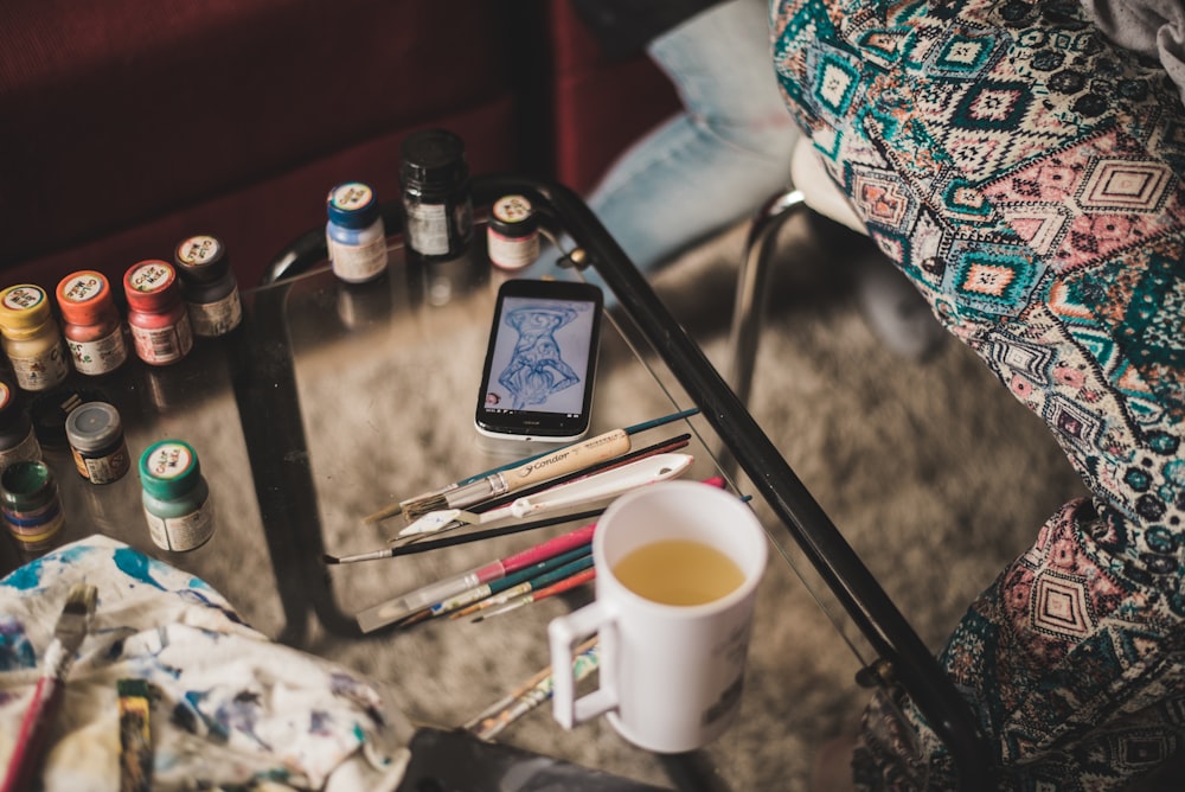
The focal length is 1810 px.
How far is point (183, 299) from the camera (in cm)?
104.2
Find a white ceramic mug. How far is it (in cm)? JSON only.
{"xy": [659, 638], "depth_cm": 81.9}
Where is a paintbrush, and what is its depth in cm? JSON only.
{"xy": [481, 575], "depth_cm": 95.5}
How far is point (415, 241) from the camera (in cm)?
111.1
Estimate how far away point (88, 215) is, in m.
1.35
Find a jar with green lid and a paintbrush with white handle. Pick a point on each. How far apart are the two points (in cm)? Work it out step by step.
Jar with green lid: pixel (175, 496), depth ≈ 96.0 cm
Paintbrush with white handle: pixel (559, 495), depth ≈ 98.8 cm
Gap across the image ≈ 20.3 cm
Depth gap = 98.8 − 96.0 = 2.8 cm
Distance = √(gap across the image² + depth gap²) = √(20.3² + 2.8²) = 20.5 cm
